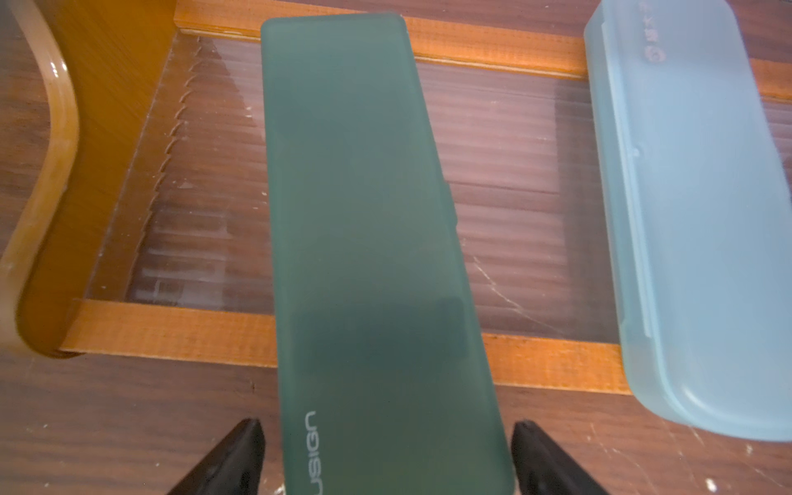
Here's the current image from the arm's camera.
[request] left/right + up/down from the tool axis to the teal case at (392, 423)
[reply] Left 0cm, up 1cm
